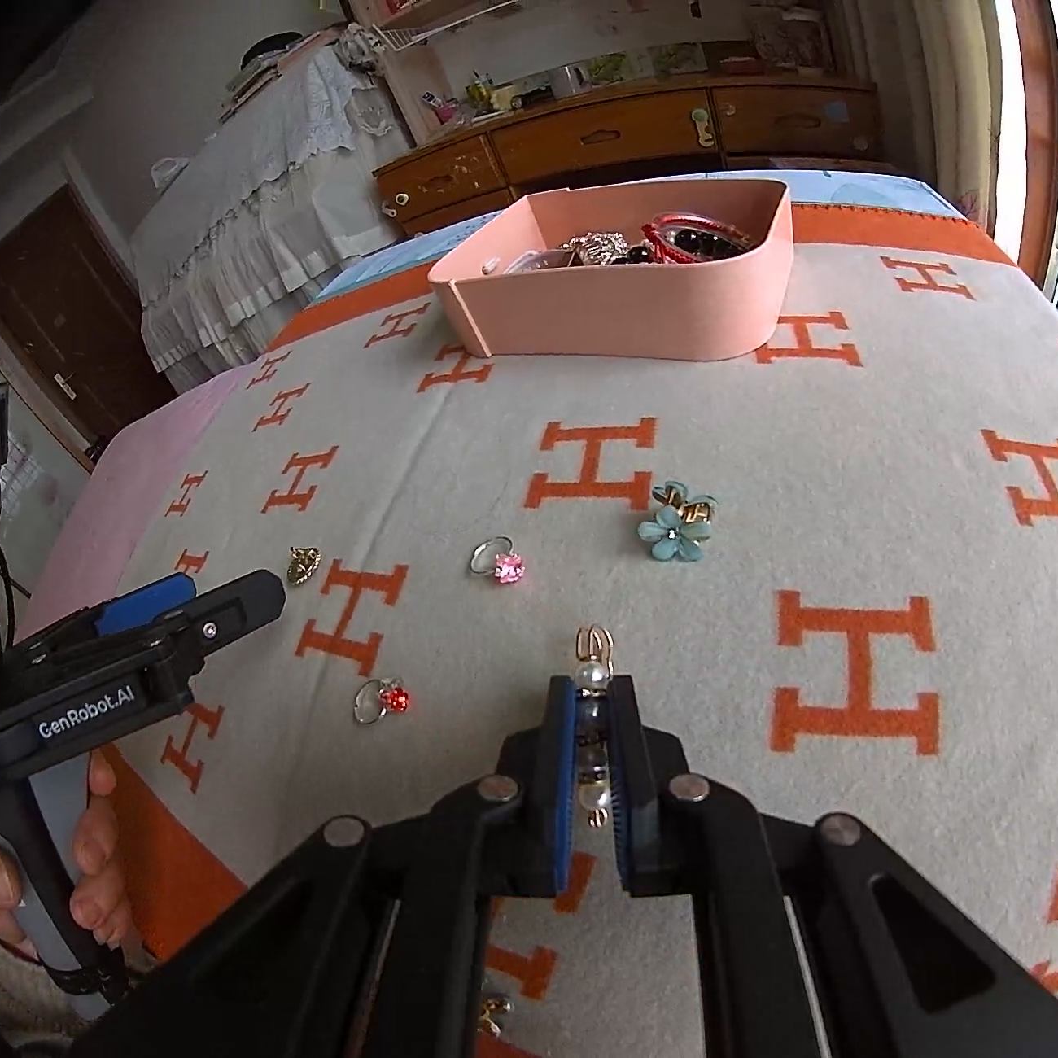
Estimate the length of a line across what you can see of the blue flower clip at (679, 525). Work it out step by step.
Actual size ≈ 1.7 cm
Opposite edges: (653, 515), (709, 537)
Apparent size = √((709 − 653)² + (537 − 515)²) = 60 px
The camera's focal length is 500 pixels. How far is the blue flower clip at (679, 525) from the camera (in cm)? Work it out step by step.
Distance from the camera = focal length × actual size ÷ apparent size = 500 × 1.7 ÷ 60 = 14.2 cm
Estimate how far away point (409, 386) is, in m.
0.252
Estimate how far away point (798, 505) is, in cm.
14.5
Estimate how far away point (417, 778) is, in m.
0.132
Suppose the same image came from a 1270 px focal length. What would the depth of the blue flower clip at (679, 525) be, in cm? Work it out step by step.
Distance from the camera = focal length × actual size ÷ apparent size = 1270 × 1.7 ÷ 60 = 36.0 cm
